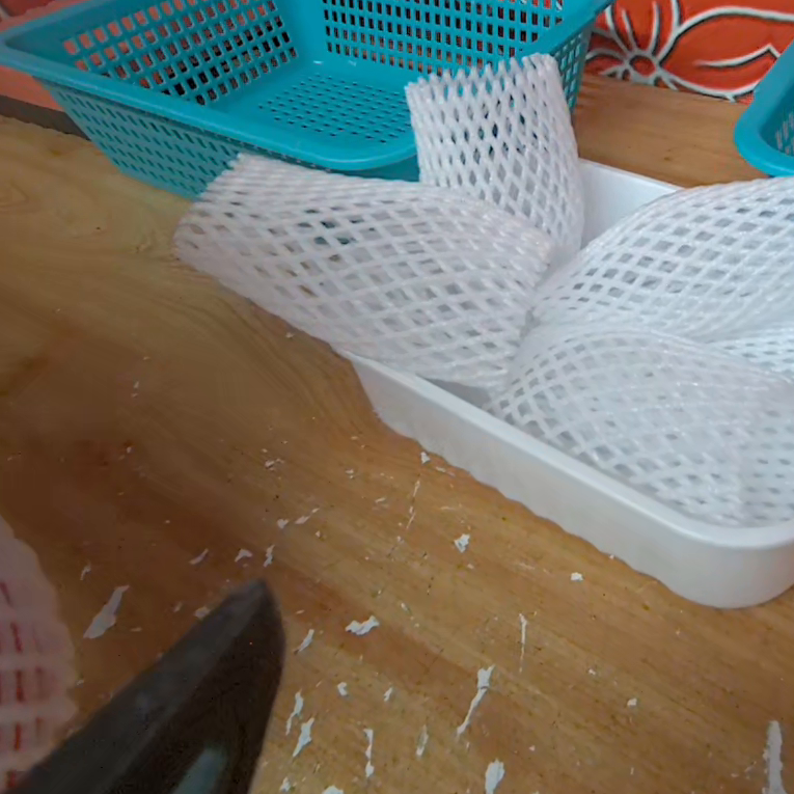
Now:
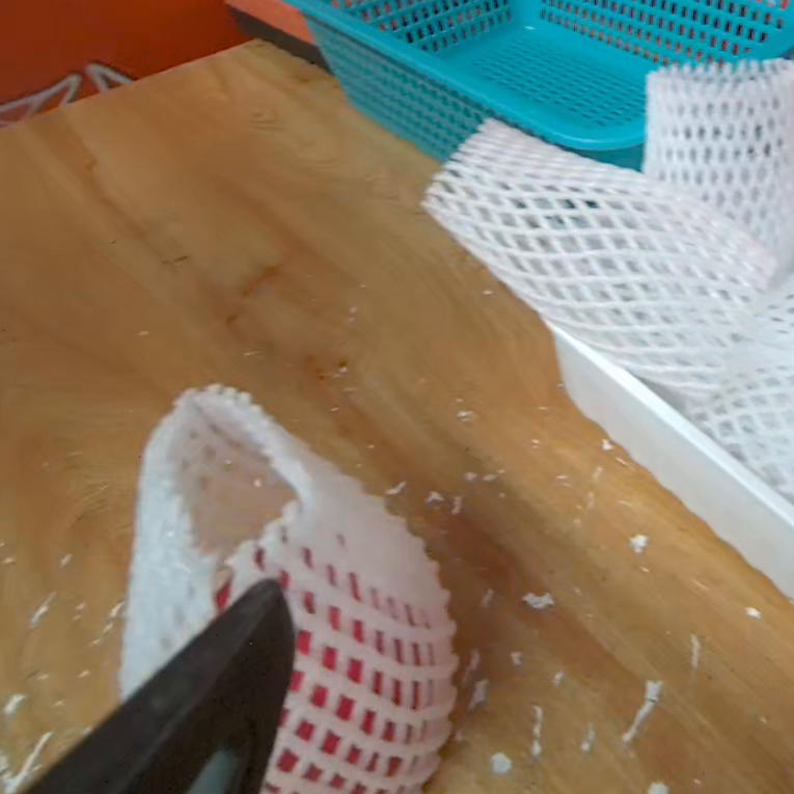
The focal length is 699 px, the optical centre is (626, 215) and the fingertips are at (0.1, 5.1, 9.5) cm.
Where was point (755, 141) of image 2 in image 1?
[521, 134]
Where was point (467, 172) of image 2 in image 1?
[218, 210]
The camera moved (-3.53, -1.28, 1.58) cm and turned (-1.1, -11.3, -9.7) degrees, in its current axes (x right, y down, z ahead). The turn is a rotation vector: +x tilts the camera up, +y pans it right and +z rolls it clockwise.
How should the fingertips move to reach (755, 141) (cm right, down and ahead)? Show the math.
In image 1: (521, 134)
Lens distortion: small
Corrected for the turn = (521, 134) rotated by (1.1, 11.3, 9.7) degrees = (675, 116)
Disparity in x = 675 - 755 = -80 px
Pixels from centre = 675 - 626 = 49 px
Depth = (focal length * move right - pixels from centre * move ahead) / disparity = (699 * (-3.53) - 49 * 1.58) / (-80) = (-2467.47 - 77.42) / (-80) = -2544.89 / (-80) = 31.8 cm
Right of the camera ≈ 5.9 cm
Down from the camera ≈ -3.2 cm
Offset = (right, down, depth) - fingertips = (5.9, -3.2, 31.8) - (0.1, 5.1, 9.5) = (5.8, -8.3, 22.3) cm
Would closing now pinch that exact spot? no
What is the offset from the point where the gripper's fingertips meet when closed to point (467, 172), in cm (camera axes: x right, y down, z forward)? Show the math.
In image 1: (218, 210)
Lens distortion: small
Corrected for the turn = (218, 210) rotated by (1.1, 11.3, 9.7) degrees = (392, 146)
Disparity in x = 392 - 467 = -75 px
Pixels from centre = 392 - 626 = -234 px
Depth = (focal length * move right - pixels from centre * move ahead) / disparity = (699 * (-3.53) - (-234) * 1.58) / (-75) = (-2467.47 - (-369.72)) / (-75) = -2097.75 / (-75) = 28.0 cm
Right of the camera = (x - centre x) * depth / focal length = (467 - 626) * 28.0 / 699 = -6.4 cm
Down from the camera = (y - centre y) * depth / focal length = (172 - 215) * 28.0 / 699 = -1.7 cm
Offset = (right, down, depth) - fingertips = (-6.4, -1.7, 28.0) - (0.1, 5.1, 9.5) = (-6.5, -6.8, 18.5) cm
Would closing now pinch that exact spot? no
